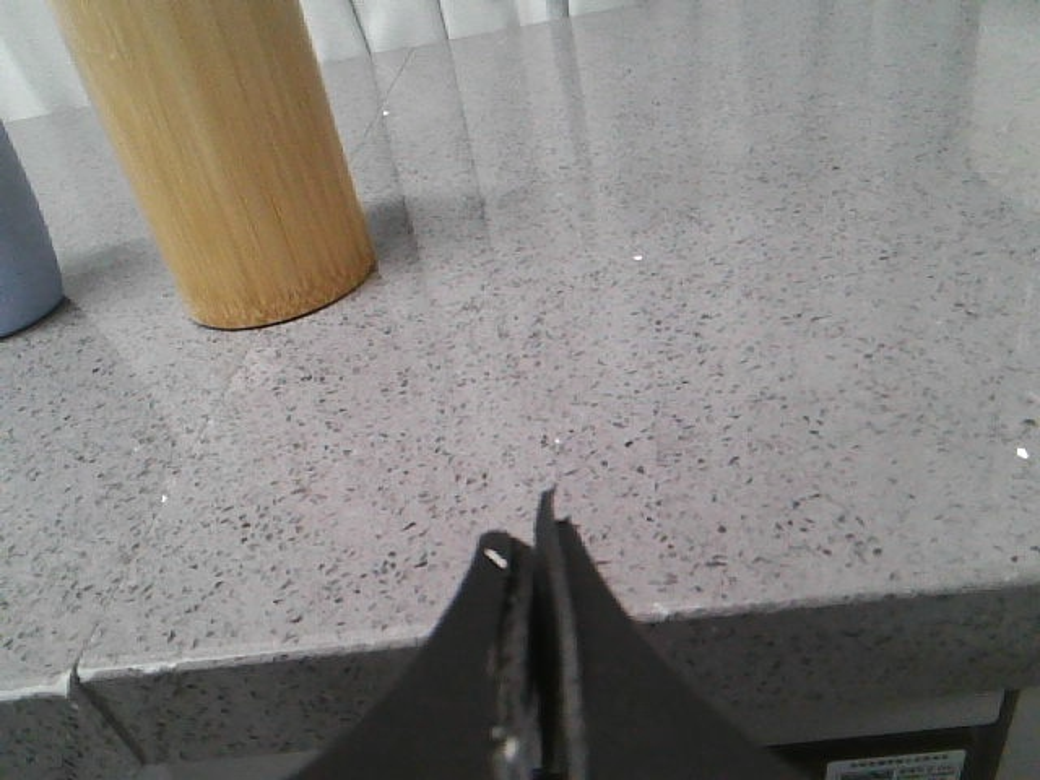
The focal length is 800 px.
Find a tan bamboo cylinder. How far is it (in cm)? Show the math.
Pixel: (207, 93)
Opposite edges: (127, 174), (328, 107)
Size in the image = √((328 - 127)² + (174 - 107)²) = 212 px
Actual size ≈ 7.5 cm
Distance from the camera = focal length · actual size / size in the image = 800 · 7.5 / 212 = 28.3 cm
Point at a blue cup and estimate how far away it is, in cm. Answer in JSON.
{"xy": [30, 277], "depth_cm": 34.7}
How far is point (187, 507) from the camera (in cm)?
22.8
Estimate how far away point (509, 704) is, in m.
0.07
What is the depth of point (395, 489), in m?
0.22
